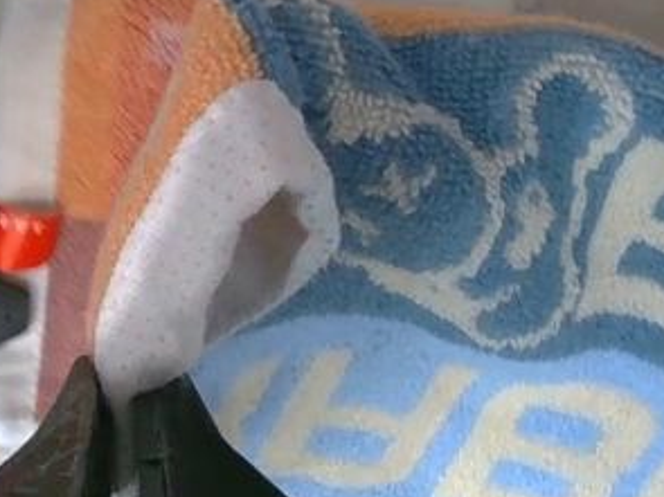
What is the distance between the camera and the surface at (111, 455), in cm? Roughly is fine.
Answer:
Looks like 11 centimeters.
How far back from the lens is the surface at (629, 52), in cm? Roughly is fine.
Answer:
The depth is 18 centimeters.
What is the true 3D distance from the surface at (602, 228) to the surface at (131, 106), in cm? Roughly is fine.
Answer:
About 9 centimeters apart.
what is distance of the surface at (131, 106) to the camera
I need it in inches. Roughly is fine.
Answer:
8 inches, roughly.
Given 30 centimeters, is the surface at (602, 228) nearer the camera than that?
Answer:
Yes
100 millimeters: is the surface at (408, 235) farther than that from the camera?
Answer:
Yes
